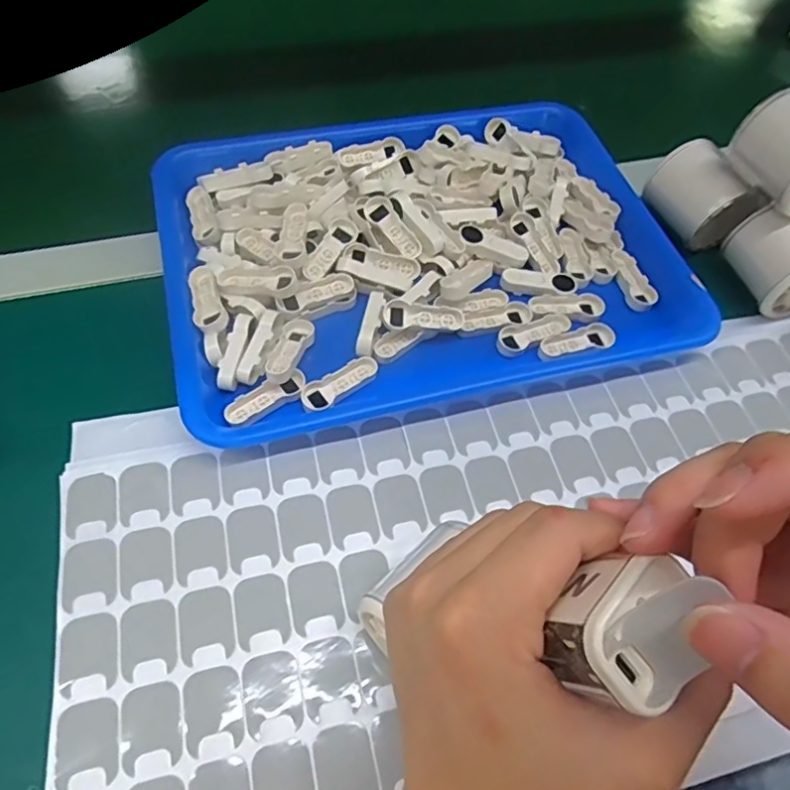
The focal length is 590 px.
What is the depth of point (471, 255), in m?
0.39
